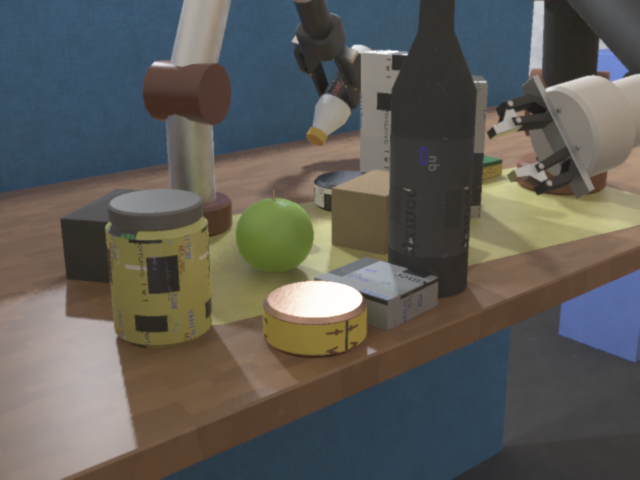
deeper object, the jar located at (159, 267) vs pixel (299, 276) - pixel (299, 276)
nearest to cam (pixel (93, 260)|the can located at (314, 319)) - the can located at (314, 319)
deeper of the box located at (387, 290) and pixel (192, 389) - the box located at (387, 290)
